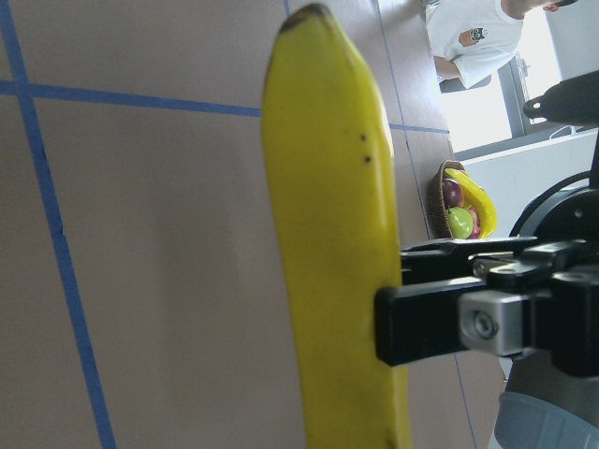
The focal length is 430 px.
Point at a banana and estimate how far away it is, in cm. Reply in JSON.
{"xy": [325, 128], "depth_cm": 11.3}
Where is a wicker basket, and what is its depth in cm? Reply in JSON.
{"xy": [435, 206], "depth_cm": 98.8}
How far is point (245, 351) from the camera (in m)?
0.439
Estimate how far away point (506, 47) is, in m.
2.072
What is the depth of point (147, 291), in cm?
35.7
